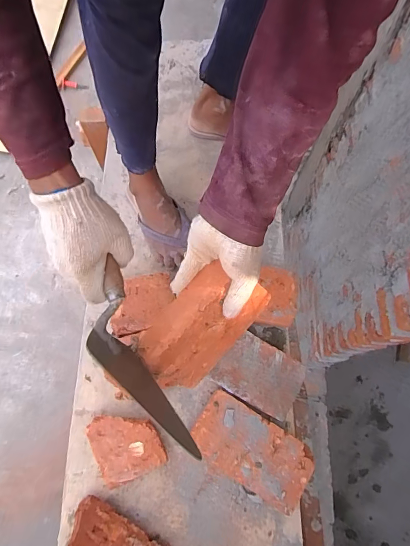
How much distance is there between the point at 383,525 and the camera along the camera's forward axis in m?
1.607

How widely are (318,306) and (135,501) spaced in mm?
1017

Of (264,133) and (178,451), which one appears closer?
(264,133)

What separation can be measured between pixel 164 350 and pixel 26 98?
290 mm

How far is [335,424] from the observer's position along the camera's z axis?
70.74 inches

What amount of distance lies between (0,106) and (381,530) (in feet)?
6.779

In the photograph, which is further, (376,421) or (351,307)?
(376,421)

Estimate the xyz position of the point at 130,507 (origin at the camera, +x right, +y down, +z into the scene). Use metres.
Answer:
(-0.123, 0.389, 0.596)

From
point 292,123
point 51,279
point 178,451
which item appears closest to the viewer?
point 292,123

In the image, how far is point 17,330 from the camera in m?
1.898

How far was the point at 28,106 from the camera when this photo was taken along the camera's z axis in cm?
31.9

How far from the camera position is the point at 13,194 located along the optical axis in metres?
2.195

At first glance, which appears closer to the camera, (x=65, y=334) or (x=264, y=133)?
(x=264, y=133)

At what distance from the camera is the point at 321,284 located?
1.385 metres

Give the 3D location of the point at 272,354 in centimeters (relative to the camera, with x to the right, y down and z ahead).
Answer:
(12.2, 14.7, 64.6)

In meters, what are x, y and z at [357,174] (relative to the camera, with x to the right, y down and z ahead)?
(0.463, -0.300, 1.089)

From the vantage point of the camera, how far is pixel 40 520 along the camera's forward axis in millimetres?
1618

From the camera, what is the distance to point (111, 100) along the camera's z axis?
0.515 meters

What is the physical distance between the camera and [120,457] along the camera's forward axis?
574 mm

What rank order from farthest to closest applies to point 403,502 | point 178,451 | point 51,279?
point 51,279
point 403,502
point 178,451

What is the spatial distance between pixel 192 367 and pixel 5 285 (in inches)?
74.56

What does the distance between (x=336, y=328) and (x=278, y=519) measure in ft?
2.377

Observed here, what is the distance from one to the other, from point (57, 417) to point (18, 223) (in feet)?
3.707
